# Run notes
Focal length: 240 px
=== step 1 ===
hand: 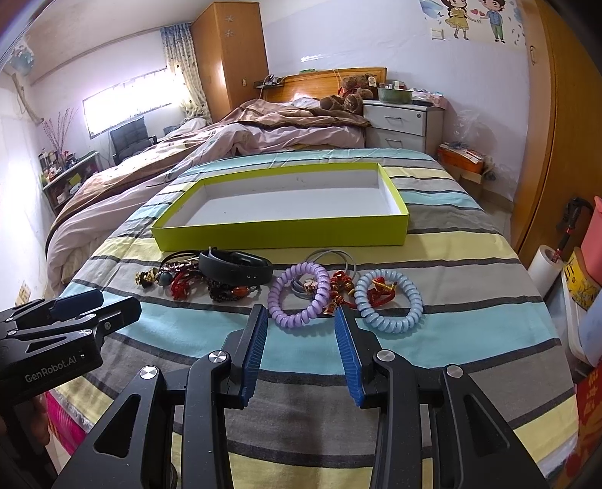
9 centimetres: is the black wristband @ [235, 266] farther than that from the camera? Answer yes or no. yes
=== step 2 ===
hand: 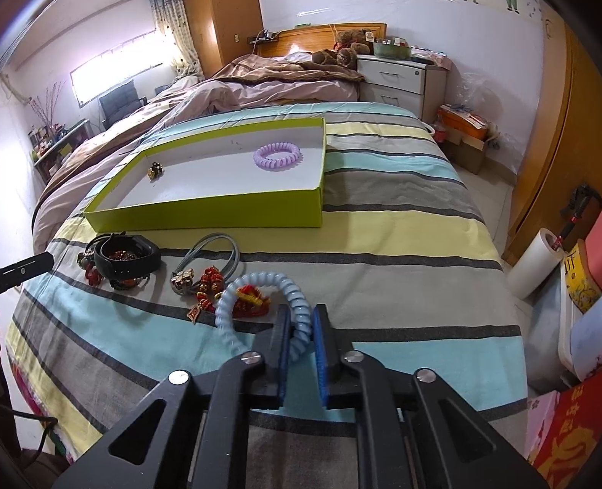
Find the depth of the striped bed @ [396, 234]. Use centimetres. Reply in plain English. Relative to the camera, the striped bed @ [396, 234] sits at a depth of 15.9 centimetres.
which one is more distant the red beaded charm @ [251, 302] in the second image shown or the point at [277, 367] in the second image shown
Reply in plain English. Of the red beaded charm @ [251, 302] in the second image shown and the point at [277, 367] in the second image shown, the one farther from the camera is the red beaded charm @ [251, 302] in the second image shown.
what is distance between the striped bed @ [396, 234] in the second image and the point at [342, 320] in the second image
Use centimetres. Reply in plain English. The actual distance between the striped bed @ [396, 234] in the second image and the point at [342, 320] in the second image is close to 7.6 centimetres.
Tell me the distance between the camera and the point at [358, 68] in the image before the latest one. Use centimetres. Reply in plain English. The distance from the camera to the point at [358, 68] in the image before the latest one is 138.4 centimetres.
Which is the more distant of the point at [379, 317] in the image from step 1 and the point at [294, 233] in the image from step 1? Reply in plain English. In terms of distance to the camera, between the point at [379, 317] in the image from step 1 and the point at [294, 233] in the image from step 1 the larger belongs to the point at [294, 233] in the image from step 1.
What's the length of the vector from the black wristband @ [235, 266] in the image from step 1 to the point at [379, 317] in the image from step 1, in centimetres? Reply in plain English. The estimated distance from the point at [379, 317] in the image from step 1 to the black wristband @ [235, 266] in the image from step 1 is 10.3 centimetres.
